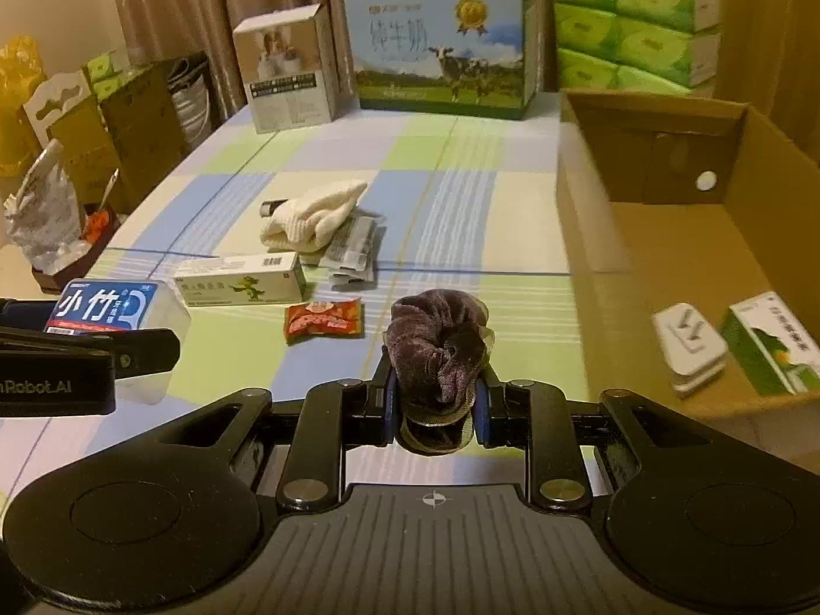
The white charger and the white product box at (289, 69) differ in depth, and the closer of them is the white charger.
From the camera's viewpoint, the farther of the milk carton case and the open cardboard box at (727, 265) is the milk carton case.
The z-distance from the camera to the dark purple scrunchie is thirteen centimetres.
The camera depth at the cream knitted cloth is forty-one centimetres.
